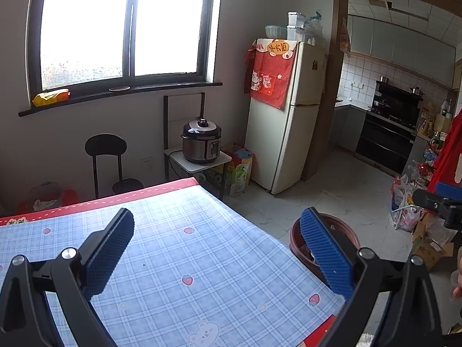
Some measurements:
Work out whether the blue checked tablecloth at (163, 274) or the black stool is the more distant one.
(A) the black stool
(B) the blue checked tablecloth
(A)
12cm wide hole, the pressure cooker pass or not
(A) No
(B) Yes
(A)
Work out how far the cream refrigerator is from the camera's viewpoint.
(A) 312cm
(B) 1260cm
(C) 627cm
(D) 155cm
(D)
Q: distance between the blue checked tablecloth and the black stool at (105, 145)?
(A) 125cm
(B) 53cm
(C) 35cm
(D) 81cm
(D)
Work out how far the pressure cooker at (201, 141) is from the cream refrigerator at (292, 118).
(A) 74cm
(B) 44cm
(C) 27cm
(A)
